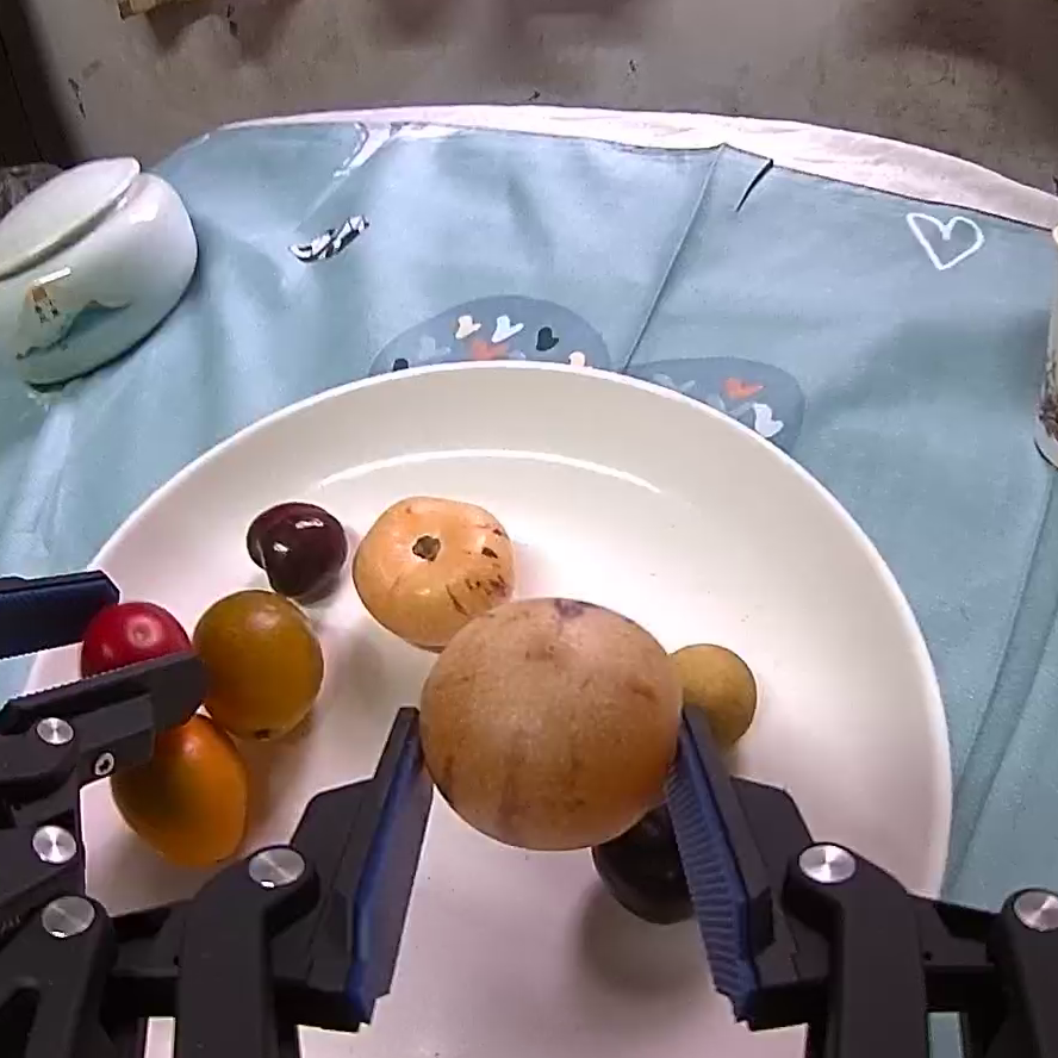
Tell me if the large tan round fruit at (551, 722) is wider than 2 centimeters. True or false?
True.

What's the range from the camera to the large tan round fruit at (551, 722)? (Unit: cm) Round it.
Close to 10 centimeters.

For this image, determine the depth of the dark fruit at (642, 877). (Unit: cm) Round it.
Estimated at 15 centimeters.

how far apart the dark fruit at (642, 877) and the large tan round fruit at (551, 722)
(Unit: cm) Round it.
That's roughly 7 centimeters.

